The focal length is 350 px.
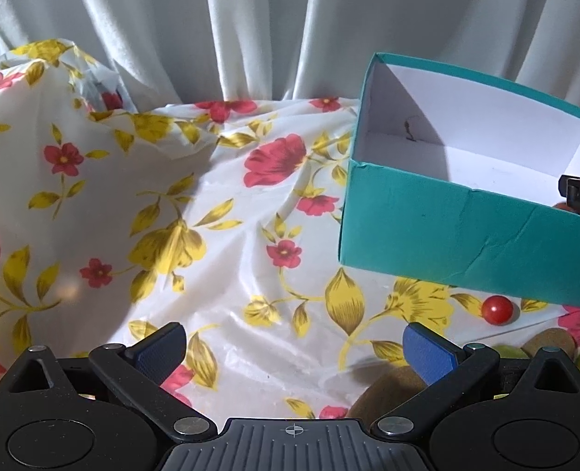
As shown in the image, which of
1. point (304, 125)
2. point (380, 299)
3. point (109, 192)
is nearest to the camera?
point (380, 299)

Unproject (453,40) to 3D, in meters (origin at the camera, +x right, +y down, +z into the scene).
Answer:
(0.225, -0.271, 0.384)

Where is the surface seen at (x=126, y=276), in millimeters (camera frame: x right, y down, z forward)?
(-149, 37, 288)

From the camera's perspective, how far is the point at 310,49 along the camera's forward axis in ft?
1.245

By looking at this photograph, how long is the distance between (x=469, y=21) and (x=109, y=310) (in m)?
0.541

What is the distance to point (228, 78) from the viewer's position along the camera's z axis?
411 millimetres

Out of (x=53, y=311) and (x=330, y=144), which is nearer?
(x=53, y=311)

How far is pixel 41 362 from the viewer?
74 millimetres

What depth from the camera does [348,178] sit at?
0.710 ft

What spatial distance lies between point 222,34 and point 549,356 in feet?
1.379

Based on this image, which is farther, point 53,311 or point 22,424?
point 53,311

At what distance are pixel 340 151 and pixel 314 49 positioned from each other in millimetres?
138

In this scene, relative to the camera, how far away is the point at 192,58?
417 mm

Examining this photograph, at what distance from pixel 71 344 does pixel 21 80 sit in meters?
0.246

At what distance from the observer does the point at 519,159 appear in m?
0.359

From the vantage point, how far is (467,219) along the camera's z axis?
206 millimetres

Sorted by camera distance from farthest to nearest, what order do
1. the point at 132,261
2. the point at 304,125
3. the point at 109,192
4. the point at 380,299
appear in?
the point at 304,125 → the point at 109,192 → the point at 132,261 → the point at 380,299

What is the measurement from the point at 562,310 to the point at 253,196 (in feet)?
1.055

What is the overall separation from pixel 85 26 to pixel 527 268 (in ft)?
1.841

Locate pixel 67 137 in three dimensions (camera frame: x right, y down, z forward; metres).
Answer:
(-0.223, -0.099, 0.287)

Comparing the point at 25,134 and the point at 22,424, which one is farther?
the point at 25,134

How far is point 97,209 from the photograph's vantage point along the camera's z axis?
0.309m

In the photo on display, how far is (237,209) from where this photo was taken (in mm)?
333
